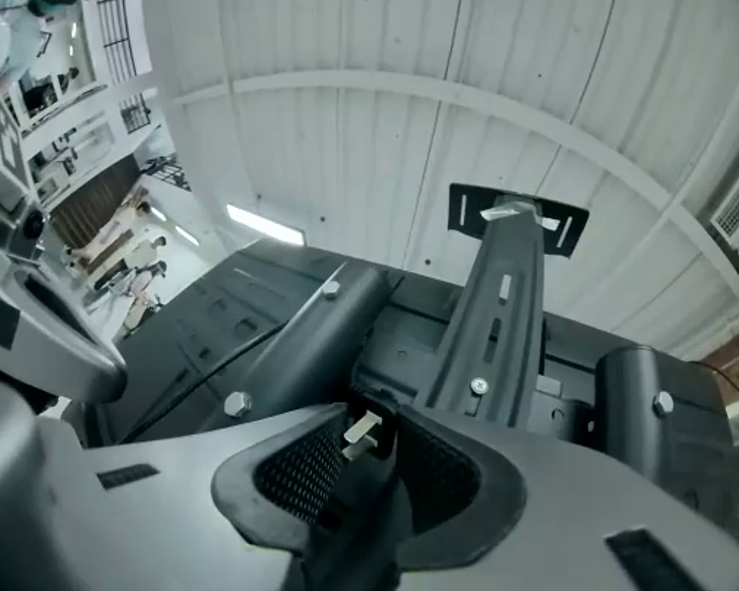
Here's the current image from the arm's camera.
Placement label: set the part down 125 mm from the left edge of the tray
is point 395,211 behind the spot at 507,291 depth-wise
Yes or no?
Yes
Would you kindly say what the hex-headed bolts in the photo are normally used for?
They are normally used to fasten parts together securely.
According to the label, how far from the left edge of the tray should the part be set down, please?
125 mm
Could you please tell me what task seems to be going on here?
The gripper seems to be working at a dark assembly with bolted parts, perhaps handling a small pale piece between its jaws.
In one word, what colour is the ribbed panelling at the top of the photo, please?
White
